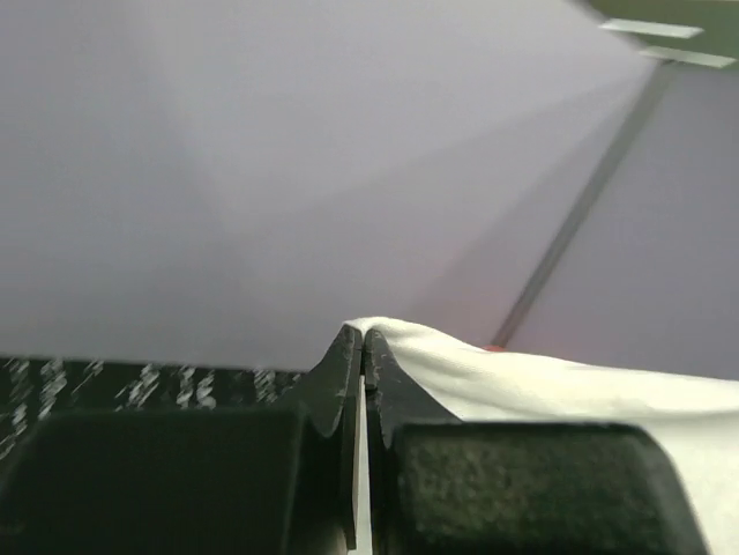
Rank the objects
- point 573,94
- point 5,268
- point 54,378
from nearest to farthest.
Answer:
point 5,268 → point 54,378 → point 573,94

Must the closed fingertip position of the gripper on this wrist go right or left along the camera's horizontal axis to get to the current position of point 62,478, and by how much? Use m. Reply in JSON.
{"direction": "left", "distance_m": 0.020}

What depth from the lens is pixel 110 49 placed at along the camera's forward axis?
1.997ft

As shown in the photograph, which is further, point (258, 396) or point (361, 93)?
point (258, 396)

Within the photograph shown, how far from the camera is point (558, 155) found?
1006 millimetres

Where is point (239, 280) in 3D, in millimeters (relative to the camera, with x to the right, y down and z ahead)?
(-259, -3, 884)

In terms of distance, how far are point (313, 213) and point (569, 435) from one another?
2.789 feet

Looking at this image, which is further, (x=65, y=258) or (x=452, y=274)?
(x=452, y=274)

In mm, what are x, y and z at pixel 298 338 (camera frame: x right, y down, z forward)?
(-165, 128, 1024)

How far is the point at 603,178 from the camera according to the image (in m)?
1.073

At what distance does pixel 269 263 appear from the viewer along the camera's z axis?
88.8cm

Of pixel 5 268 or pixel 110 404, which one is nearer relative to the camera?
pixel 5 268

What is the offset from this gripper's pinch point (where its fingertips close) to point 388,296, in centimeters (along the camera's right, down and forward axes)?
(4.2, 1.5, 90.5)

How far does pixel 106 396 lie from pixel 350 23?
765 mm

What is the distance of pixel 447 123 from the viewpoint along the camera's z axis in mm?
862

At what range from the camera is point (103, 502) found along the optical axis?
0.101ft

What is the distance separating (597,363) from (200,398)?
87.4 cm

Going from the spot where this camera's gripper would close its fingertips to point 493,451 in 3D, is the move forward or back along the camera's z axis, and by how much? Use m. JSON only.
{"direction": "back", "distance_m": 0.116}

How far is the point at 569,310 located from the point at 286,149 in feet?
2.570

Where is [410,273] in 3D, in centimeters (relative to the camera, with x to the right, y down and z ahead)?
(9.0, -1.9, 104.1)

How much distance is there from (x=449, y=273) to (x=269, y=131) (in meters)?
0.544

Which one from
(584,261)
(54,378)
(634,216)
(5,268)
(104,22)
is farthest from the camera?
(584,261)

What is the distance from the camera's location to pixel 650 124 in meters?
1.001

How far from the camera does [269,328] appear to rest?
3.219 feet

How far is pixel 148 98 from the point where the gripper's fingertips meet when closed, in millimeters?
670

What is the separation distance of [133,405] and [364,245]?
1.751 ft

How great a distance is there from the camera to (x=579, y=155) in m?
1.027
